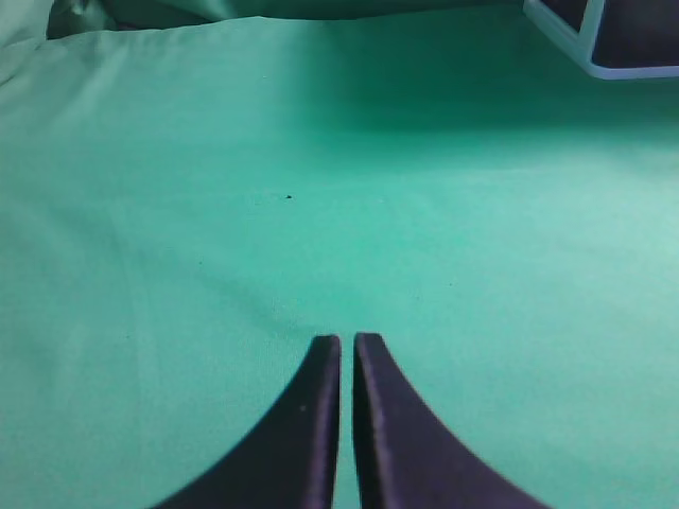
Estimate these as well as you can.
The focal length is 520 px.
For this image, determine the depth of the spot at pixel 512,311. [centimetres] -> 29.1
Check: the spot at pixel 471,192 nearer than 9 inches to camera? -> Nope.
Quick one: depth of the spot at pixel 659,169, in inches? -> 15.5
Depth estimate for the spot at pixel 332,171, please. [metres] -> 0.408
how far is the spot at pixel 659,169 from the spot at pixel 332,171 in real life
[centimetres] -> 24.5
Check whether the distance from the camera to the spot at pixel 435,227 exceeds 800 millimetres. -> Nope.
